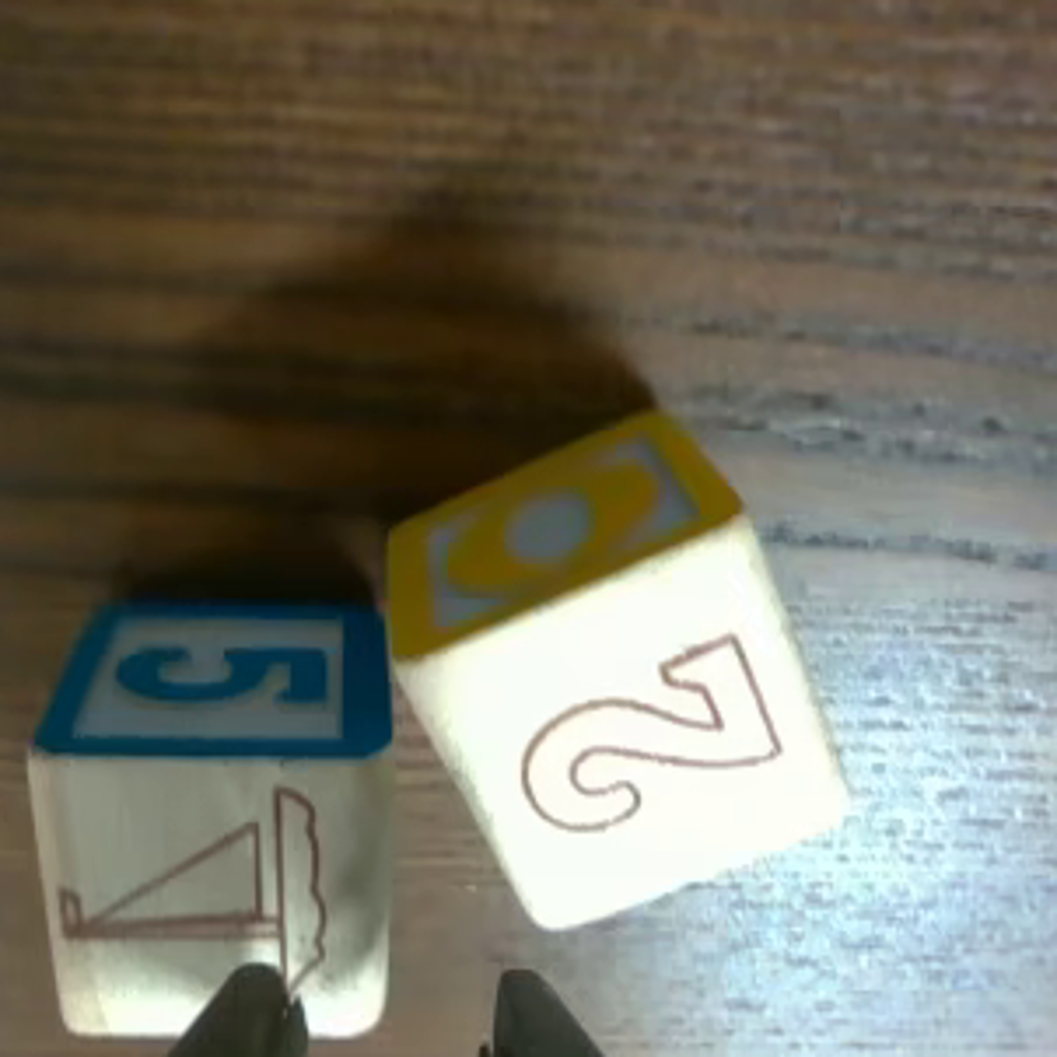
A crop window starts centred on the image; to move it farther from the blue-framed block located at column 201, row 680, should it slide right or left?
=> Right
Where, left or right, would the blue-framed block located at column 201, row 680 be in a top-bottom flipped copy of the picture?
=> Left
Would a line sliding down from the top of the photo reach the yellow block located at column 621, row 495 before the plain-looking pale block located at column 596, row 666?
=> Yes
